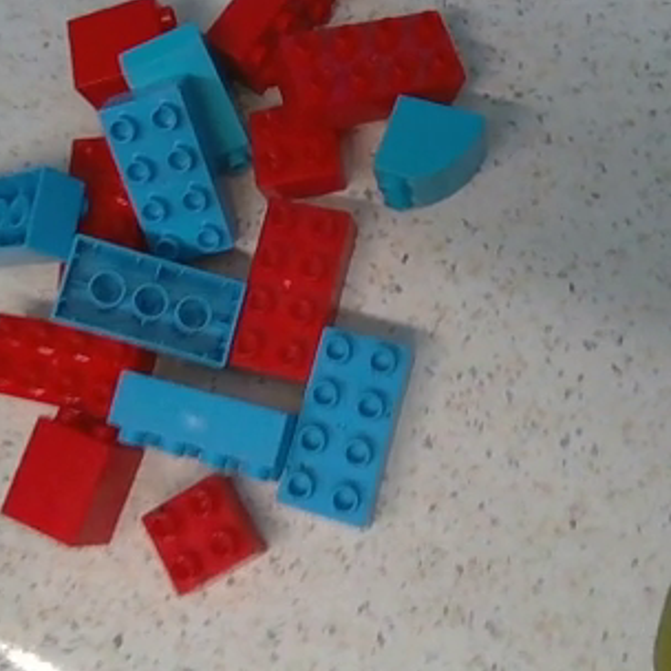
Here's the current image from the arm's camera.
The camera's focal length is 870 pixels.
How far away from the viewer does the small red brick located at column 204, row 533 sit?
0.301 m
How long do you think the lego located at column 208, row 292 is?
0.065 m
Determine the physical width of the lego located at column 208, row 292.
0.033 m
Give me the width of the small red brick located at column 204, row 533, please.
0.035 m
